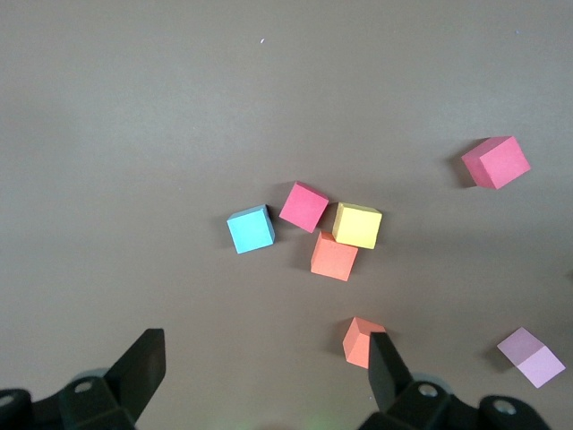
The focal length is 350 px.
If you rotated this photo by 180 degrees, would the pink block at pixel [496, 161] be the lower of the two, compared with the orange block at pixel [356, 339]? Yes.
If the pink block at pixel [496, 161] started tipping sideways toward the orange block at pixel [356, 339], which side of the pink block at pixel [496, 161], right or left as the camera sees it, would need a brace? Left.
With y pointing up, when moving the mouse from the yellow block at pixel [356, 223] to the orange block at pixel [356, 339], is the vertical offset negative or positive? Negative.
